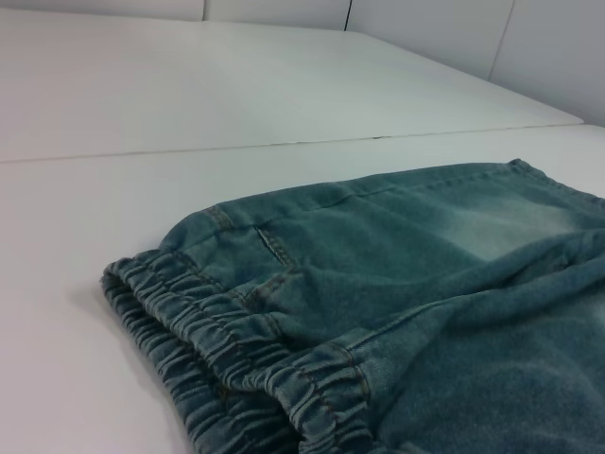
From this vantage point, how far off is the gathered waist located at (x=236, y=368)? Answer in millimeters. 273 millimeters
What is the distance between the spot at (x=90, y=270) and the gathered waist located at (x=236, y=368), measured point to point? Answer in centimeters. 12.5 centimeters
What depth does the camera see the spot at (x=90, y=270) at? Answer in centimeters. 34.4 centimeters
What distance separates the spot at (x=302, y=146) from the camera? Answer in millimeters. 604 millimeters
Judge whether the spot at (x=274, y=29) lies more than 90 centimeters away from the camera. Yes
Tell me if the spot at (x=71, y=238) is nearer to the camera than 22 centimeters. No
